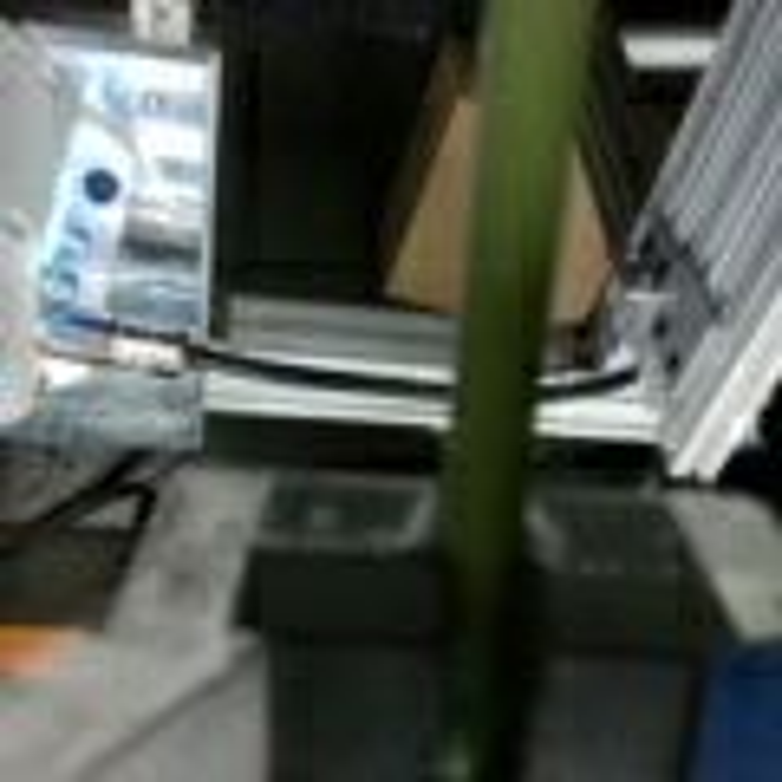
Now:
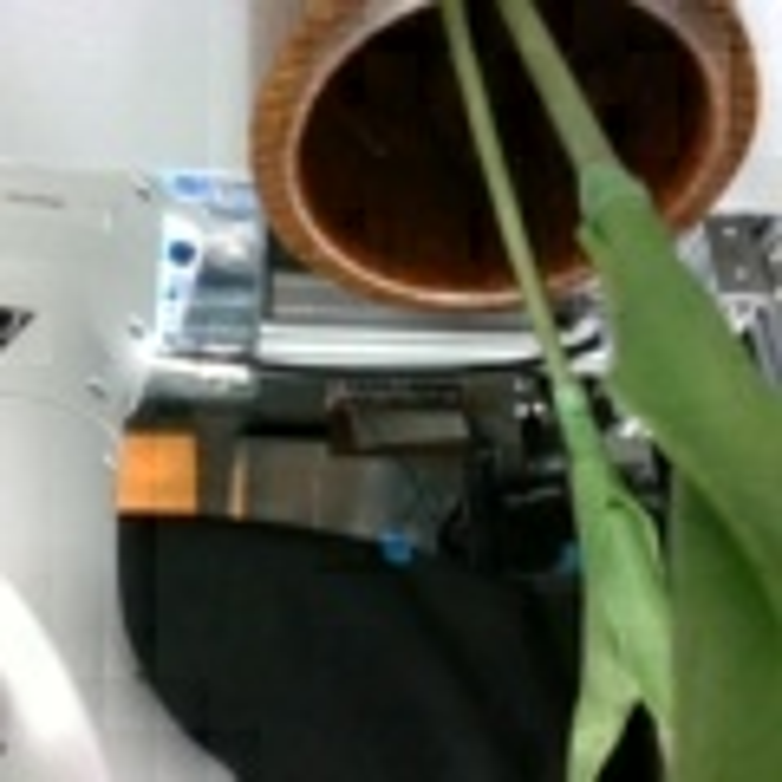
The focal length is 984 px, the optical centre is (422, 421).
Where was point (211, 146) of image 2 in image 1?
out of view
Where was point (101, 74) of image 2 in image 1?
out of view
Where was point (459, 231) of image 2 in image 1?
out of view
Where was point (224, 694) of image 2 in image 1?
out of view
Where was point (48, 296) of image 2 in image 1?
out of view
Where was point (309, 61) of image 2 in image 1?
out of view
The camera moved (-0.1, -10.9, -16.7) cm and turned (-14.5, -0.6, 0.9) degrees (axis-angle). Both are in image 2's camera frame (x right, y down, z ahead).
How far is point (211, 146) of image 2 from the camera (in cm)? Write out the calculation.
Same point in image 1: out of view, so can't triangulate
Depth ≈ 37.1 cm
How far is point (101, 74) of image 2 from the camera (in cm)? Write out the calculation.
Same point in image 1: out of view, so can't triangulate
Depth ≈ 33.9 cm
